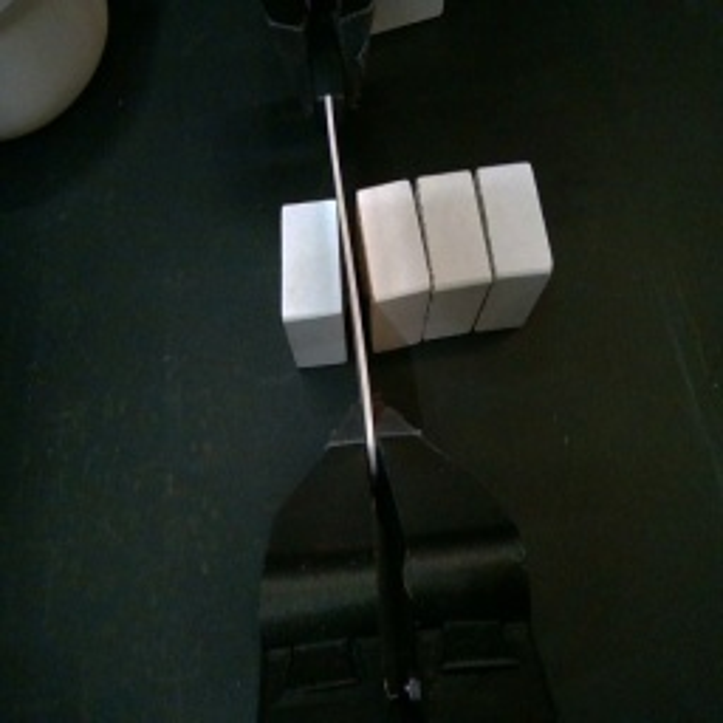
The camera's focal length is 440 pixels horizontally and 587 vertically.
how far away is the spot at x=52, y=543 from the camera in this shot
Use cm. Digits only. 17.2
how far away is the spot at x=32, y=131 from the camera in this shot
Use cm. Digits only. 22.0
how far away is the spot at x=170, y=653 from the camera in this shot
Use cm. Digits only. 16.1
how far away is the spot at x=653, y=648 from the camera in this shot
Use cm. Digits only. 15.8
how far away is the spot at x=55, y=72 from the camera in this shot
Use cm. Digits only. 20.7
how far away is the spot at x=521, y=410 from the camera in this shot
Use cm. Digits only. 18.1
